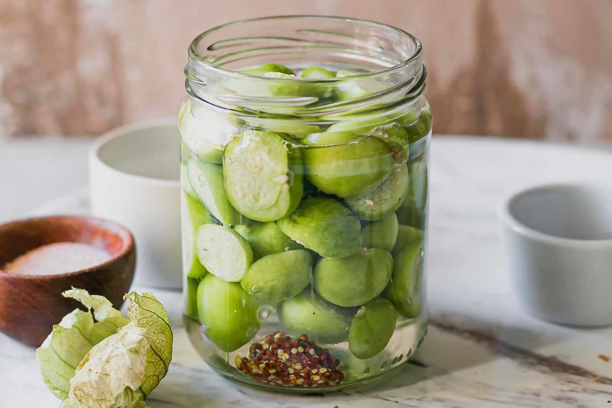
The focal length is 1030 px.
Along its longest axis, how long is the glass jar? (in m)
~0.131 m.
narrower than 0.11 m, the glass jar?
Yep.
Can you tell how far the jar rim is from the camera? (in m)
~0.338 m.
